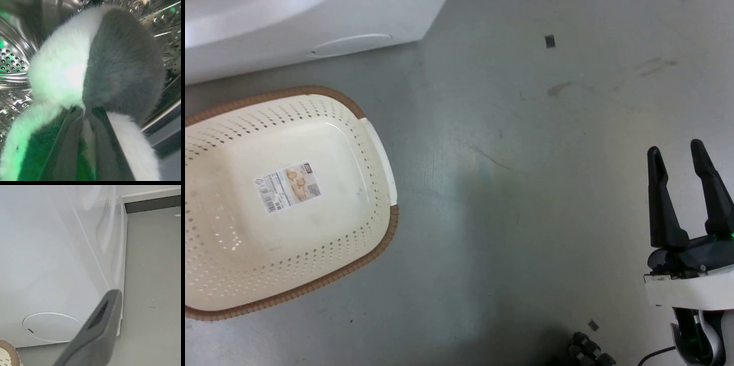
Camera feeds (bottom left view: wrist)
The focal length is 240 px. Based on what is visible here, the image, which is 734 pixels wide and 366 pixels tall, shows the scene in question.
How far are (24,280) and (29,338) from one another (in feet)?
0.606

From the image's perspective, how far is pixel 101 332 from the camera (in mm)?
87

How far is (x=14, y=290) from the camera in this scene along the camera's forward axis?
1.424 feet

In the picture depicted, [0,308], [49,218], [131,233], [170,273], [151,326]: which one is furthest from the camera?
[131,233]

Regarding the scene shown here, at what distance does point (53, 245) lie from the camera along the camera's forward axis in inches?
13.98

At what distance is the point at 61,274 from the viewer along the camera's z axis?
15.56 inches

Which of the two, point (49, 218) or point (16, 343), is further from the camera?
point (16, 343)

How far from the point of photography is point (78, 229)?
0.376 metres

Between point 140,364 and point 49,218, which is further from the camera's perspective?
point 140,364

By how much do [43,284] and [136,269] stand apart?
1.099 ft

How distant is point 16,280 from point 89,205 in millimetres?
171

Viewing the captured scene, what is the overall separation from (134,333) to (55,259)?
27.1cm

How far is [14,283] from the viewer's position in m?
0.421

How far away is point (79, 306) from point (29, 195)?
210 mm

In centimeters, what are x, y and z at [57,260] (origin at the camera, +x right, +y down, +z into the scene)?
(-4.5, -2.0, 37.4)

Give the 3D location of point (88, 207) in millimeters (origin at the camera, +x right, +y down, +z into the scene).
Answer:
(-2, -115, 438)

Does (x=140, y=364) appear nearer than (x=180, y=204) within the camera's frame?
Yes

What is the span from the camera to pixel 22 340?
1.838ft

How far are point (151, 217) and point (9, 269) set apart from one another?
0.585 metres

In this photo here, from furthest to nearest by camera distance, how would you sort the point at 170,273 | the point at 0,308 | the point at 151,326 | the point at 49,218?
the point at 170,273 → the point at 151,326 → the point at 0,308 → the point at 49,218

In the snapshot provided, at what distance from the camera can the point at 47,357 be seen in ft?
1.868

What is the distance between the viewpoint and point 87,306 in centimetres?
44.8

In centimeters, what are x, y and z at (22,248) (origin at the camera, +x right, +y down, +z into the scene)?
(-8.7, -3.5, 36.6)
